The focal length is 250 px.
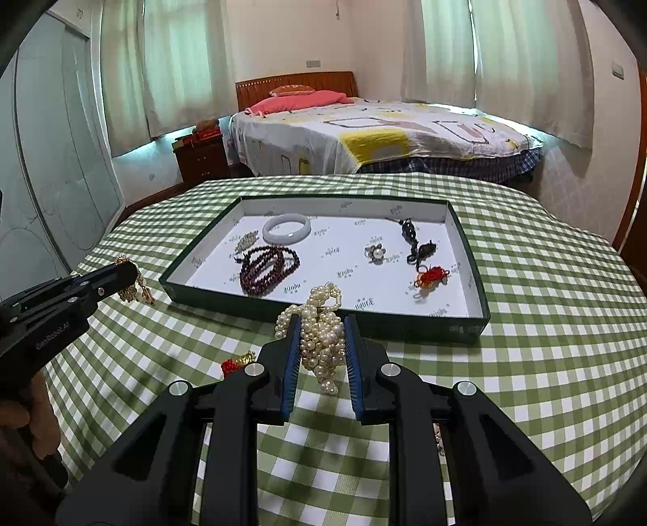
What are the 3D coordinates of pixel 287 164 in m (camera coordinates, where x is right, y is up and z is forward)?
(-0.144, 0.384, 0.935)

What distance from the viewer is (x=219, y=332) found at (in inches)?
8.79

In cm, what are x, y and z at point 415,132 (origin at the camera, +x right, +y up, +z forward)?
(27.9, 39.0, 64.9)

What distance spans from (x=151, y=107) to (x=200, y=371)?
2.508m

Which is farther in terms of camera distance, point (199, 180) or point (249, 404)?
point (199, 180)

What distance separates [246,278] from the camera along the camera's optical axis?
27.2cm

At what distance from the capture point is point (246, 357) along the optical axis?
0.637 ft

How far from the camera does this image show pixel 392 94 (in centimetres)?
201.6

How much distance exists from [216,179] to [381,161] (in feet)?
6.160

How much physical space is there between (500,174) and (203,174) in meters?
2.232

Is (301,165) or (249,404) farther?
(301,165)

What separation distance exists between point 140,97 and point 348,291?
2.579 metres

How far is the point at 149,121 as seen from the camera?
63.71 inches

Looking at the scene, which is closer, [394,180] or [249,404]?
[249,404]

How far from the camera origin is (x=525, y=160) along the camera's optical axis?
37.85 inches

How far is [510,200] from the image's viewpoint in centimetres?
42.4

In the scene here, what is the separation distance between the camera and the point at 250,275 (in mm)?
275

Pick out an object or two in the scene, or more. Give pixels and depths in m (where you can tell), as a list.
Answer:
- red knot charm [432,277]: 0.235 m
- small pale chain [246,240]
- bunched pearl necklace [321,336]
- pearl flower brooch [375,253]: 0.281 m
